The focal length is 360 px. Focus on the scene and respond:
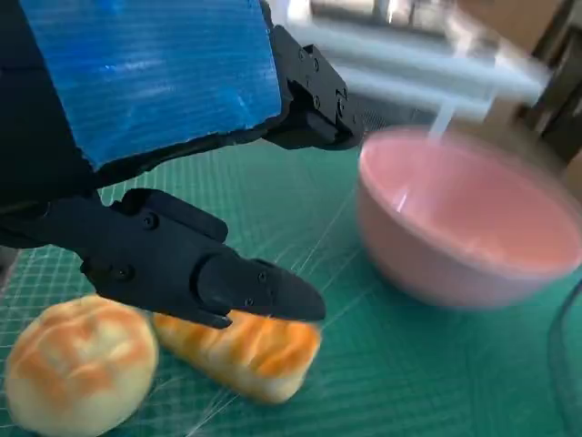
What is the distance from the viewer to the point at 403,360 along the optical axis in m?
0.27

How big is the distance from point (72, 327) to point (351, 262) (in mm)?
231

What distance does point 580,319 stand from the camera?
13.43 inches

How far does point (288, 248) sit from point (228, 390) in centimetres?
14.0

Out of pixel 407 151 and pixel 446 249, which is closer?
pixel 446 249

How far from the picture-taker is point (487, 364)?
0.918ft

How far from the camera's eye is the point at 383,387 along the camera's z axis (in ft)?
0.81

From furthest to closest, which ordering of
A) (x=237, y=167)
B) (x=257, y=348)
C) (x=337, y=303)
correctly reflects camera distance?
1. (x=237, y=167)
2. (x=337, y=303)
3. (x=257, y=348)

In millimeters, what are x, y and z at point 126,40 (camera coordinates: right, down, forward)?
(-25, -28, 54)

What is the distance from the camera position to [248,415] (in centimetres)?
21.6

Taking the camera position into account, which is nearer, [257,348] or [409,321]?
[257,348]

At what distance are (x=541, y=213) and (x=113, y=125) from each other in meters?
0.36

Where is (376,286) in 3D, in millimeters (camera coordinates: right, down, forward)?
(77, 59, 319)

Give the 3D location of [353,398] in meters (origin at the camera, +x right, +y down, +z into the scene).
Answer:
(0.043, 0.119, 0.238)

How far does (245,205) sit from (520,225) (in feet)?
0.86

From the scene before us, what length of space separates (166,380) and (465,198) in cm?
32.5

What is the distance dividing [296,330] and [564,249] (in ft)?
0.73

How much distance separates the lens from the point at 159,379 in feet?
0.73

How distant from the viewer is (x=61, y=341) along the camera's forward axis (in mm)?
171

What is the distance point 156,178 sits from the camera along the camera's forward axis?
37.1 cm

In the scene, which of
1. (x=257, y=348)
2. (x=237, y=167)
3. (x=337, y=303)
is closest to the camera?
(x=257, y=348)

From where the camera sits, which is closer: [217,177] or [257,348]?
[257,348]

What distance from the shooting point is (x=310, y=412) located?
22.5cm
